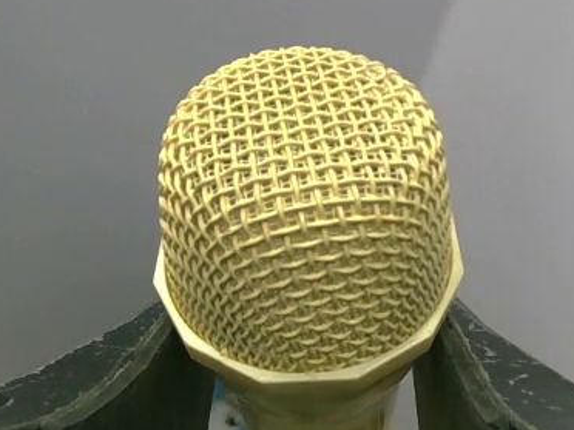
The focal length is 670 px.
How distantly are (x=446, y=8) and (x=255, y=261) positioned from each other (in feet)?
2.98

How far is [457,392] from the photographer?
0.09 metres

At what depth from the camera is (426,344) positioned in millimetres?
109

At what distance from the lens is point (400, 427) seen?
1.05 metres

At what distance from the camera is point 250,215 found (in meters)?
0.10

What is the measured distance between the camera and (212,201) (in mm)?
102

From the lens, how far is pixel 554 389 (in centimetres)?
8.1

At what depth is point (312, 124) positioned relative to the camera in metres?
0.10

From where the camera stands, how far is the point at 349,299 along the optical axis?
10.3 centimetres

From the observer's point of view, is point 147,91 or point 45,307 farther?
point 45,307

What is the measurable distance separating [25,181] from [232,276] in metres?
0.65

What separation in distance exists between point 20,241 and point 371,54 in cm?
48.9

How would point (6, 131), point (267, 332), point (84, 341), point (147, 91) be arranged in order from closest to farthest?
point (267, 332) < point (6, 131) < point (147, 91) < point (84, 341)

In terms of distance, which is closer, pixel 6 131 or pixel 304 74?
pixel 304 74

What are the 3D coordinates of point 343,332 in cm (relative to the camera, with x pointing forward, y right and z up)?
(10.5, 0.9, -1.8)

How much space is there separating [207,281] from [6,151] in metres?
0.62

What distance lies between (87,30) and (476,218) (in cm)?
55.8

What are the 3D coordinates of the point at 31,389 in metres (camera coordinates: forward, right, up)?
(0.086, -0.031, -0.022)

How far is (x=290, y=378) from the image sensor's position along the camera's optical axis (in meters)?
0.11

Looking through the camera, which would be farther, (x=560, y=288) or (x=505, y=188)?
(x=505, y=188)

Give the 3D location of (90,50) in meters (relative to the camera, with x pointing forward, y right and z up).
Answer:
(0.664, -0.190, 0.161)

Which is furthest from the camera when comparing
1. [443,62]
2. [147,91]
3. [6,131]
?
[443,62]

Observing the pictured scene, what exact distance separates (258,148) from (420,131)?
26 millimetres
